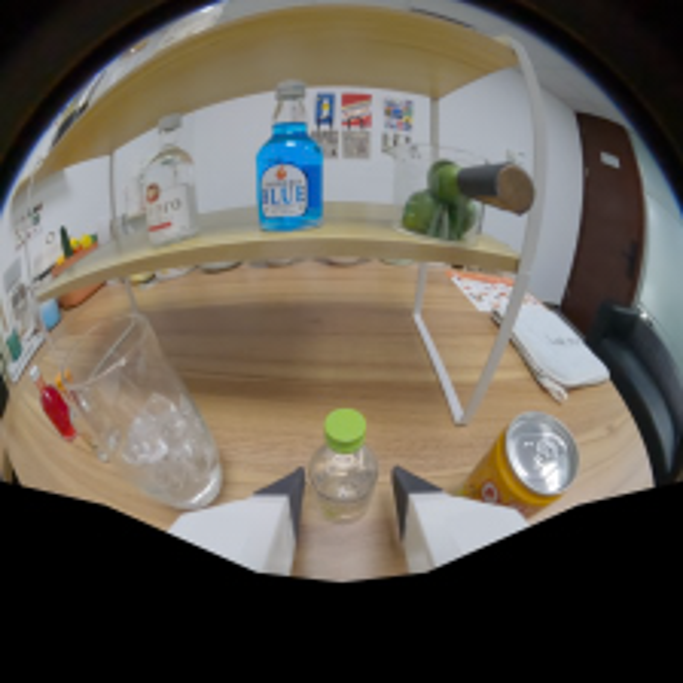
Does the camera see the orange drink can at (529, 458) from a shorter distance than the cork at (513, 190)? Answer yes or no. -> no
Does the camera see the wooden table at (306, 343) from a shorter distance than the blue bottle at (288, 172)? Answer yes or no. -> no
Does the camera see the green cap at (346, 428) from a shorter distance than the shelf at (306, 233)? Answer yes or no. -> yes
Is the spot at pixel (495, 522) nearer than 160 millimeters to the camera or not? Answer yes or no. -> yes
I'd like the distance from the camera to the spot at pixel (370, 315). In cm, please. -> 38.3
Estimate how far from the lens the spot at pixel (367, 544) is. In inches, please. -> 5.5
